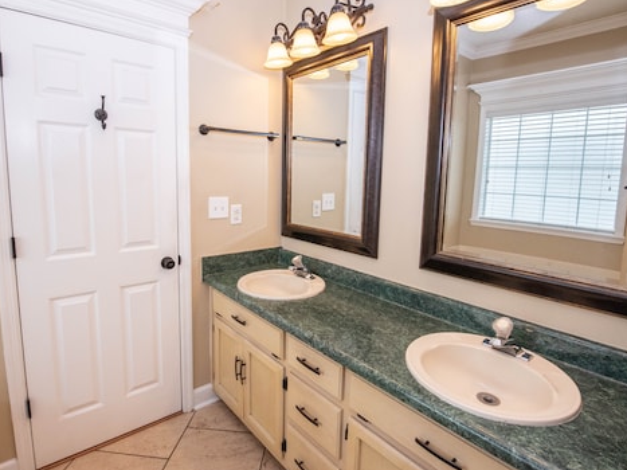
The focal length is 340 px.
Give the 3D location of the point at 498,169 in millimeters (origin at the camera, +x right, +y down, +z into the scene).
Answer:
(691, -251, 1334)

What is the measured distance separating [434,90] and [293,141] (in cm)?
93

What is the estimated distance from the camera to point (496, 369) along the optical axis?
4.02ft

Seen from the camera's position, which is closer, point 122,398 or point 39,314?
point 39,314

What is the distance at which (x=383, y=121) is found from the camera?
1.62m

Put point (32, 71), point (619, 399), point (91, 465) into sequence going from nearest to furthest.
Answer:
1. point (619, 399)
2. point (32, 71)
3. point (91, 465)

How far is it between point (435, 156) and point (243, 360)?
1.33 meters

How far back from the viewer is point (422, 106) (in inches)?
58.4

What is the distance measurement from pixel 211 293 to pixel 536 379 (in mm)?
1568

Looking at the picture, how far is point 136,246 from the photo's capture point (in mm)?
1720

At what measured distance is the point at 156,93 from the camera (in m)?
1.66

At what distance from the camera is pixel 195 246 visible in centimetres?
193

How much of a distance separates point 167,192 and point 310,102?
38.7 inches

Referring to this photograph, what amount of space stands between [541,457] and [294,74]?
199 centimetres

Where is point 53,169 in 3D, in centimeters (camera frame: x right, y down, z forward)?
(-116, -29, 142)

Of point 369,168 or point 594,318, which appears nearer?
point 594,318

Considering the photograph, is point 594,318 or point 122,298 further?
point 122,298

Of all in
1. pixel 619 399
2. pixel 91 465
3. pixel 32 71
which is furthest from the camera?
pixel 91 465

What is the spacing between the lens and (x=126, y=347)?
177 centimetres

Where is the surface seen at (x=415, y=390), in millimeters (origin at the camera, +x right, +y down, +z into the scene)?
(279, 429, 1004)

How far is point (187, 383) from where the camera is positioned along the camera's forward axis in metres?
2.02

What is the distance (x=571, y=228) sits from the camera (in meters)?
1.19

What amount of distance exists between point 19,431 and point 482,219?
7.28 feet
